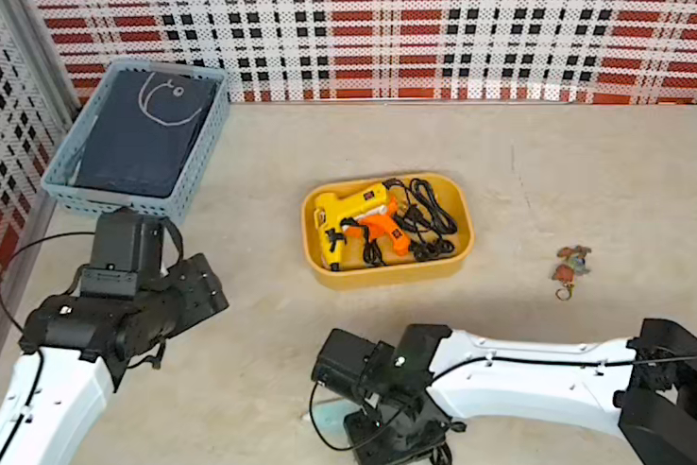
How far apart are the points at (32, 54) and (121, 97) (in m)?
0.15
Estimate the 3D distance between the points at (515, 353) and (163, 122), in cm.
74.5
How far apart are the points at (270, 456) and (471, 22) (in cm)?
74.3
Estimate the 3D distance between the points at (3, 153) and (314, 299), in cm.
53.8
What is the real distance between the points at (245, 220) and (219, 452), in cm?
35.4
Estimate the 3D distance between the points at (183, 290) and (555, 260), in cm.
56.7
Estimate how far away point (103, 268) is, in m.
0.60
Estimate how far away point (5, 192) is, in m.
1.08
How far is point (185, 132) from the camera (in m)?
1.09
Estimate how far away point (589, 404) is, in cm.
50.1
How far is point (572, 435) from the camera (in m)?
0.87
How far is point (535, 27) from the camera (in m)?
1.18
